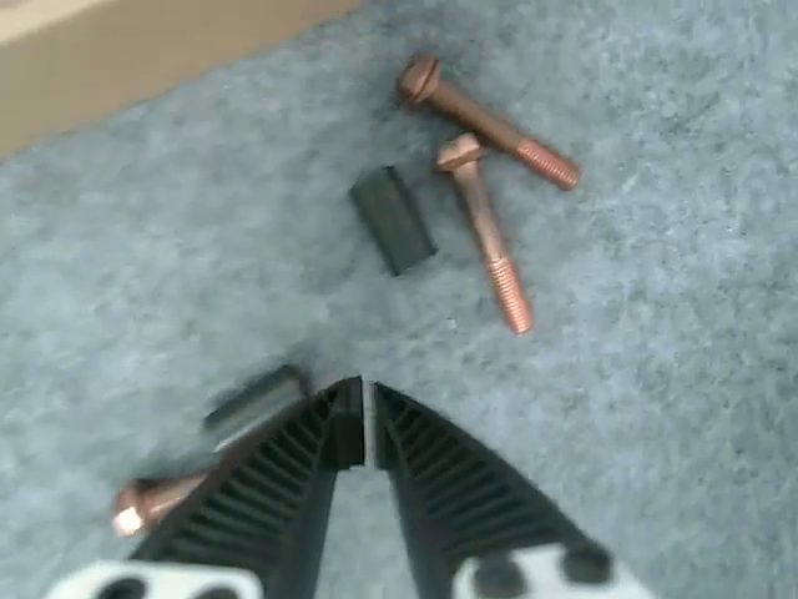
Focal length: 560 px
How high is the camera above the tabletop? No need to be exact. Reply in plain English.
The camera is at 8 inches.
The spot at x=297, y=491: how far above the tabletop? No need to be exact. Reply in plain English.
It's 4 inches up.
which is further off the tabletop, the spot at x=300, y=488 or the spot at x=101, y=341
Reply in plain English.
The spot at x=300, y=488 is higher.
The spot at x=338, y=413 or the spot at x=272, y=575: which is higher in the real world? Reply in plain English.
It's the spot at x=272, y=575.
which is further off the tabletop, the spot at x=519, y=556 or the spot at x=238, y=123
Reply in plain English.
It's the spot at x=519, y=556.
